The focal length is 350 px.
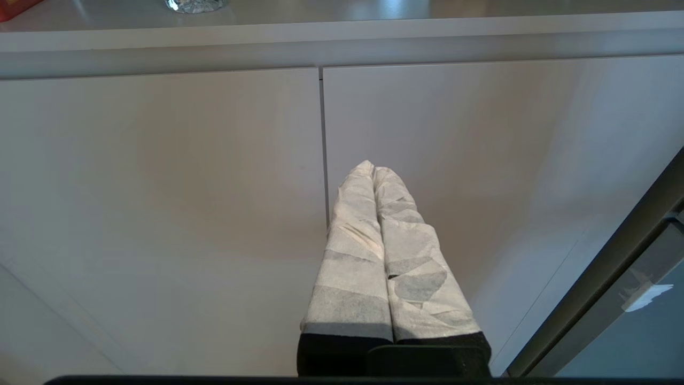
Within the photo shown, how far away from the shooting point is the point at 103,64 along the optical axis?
0.346 m

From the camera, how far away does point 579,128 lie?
0.456m

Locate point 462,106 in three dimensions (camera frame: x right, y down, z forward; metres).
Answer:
(0.138, -0.104, 0.400)

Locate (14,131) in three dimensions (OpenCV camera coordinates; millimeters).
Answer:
(-360, -71, 377)

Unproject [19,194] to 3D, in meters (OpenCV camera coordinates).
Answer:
(-0.412, -0.002, 0.437)

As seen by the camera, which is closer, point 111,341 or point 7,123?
point 7,123

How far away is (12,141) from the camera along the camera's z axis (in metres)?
0.385

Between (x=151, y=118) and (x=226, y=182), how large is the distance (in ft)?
0.367

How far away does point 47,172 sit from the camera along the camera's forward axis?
41.6 centimetres

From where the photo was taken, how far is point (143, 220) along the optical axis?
484 millimetres

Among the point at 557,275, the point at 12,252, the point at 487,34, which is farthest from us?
the point at 557,275

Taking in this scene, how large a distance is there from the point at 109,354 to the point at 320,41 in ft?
2.784

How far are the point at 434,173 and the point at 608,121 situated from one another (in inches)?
9.30

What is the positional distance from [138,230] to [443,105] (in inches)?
17.70

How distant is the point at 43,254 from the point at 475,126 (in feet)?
2.126

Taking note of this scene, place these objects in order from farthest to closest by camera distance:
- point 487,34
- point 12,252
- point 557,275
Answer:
1. point 557,275
2. point 12,252
3. point 487,34

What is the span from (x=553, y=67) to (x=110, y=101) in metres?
0.490

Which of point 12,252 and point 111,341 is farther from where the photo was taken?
point 111,341

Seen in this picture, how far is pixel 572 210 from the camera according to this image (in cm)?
57.3

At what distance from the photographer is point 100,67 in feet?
1.141

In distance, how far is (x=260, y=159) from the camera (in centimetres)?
42.2

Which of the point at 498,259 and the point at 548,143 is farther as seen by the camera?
the point at 498,259

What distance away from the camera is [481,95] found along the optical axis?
0.397 metres
